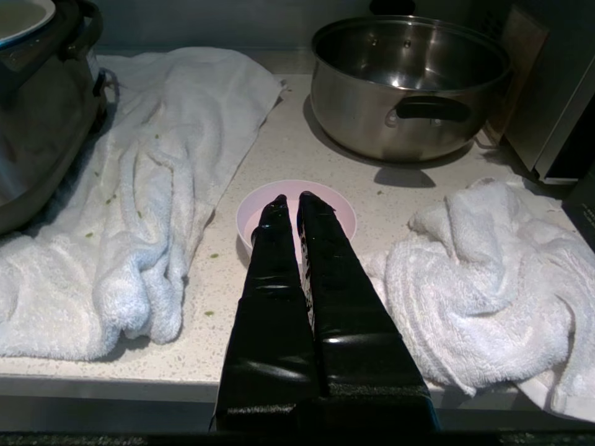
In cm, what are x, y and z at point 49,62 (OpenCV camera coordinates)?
(-25.1, -16.3, 38.3)

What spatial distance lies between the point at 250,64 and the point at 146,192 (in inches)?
13.15

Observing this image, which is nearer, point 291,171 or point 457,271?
point 457,271

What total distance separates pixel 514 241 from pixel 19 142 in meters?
0.474

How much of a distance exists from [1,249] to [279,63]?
0.534 metres

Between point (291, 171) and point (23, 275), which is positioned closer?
point (23, 275)

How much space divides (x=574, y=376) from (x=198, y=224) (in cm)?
35.6

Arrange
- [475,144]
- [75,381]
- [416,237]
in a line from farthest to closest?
[475,144] → [416,237] → [75,381]

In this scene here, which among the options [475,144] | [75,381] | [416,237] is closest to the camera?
[75,381]

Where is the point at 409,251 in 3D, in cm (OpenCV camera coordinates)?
(10.3, 2.7, 38.1)

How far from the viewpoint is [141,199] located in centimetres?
41.4

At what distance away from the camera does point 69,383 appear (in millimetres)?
311

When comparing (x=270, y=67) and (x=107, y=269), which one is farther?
(x=270, y=67)

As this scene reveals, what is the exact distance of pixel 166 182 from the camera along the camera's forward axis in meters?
0.438

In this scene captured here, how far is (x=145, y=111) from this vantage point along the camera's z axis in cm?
56.3

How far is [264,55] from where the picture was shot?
0.717 meters

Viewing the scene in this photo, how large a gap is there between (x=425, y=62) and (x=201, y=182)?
39.6 centimetres

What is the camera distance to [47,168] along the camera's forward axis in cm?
38.5

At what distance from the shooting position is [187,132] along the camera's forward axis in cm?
52.2

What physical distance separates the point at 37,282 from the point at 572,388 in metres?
0.465

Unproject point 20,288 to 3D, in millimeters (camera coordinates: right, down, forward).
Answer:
(-264, 62, 359)

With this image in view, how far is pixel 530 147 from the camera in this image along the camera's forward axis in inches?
20.08

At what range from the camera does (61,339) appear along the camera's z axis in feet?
1.063
